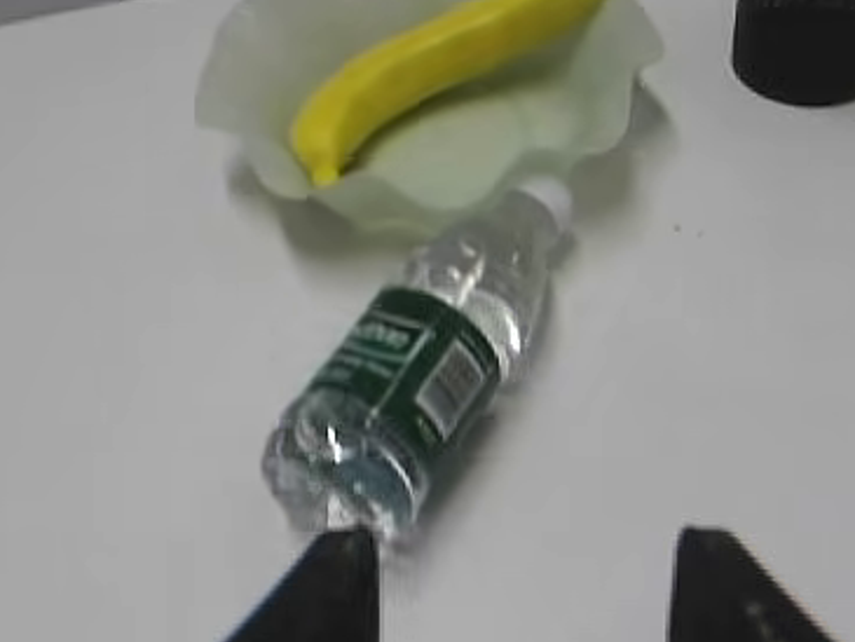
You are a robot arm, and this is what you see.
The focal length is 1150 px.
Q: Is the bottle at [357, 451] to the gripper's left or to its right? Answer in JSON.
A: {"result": "left"}
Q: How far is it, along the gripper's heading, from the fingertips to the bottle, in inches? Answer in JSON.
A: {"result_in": 9.3}
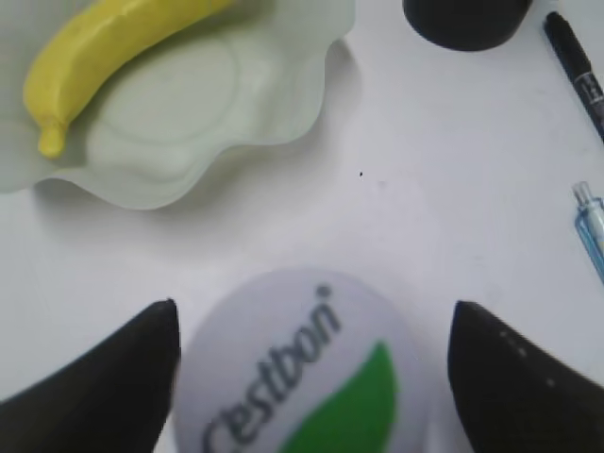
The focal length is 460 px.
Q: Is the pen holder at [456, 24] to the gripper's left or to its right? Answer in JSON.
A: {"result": "right"}
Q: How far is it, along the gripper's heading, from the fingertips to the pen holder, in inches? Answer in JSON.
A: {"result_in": 7.7}
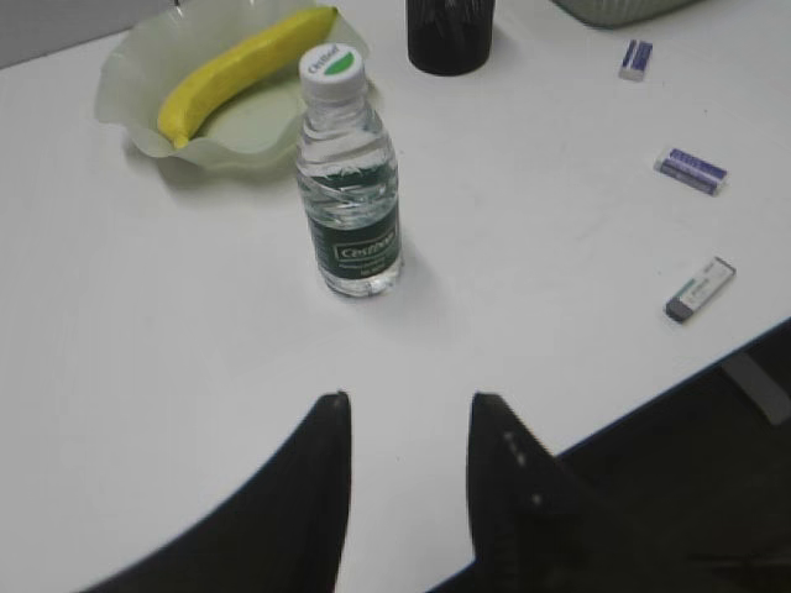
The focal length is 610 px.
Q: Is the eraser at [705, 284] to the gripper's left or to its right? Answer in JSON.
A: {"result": "right"}
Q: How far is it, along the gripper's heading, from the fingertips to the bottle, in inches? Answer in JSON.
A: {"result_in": 8.3}
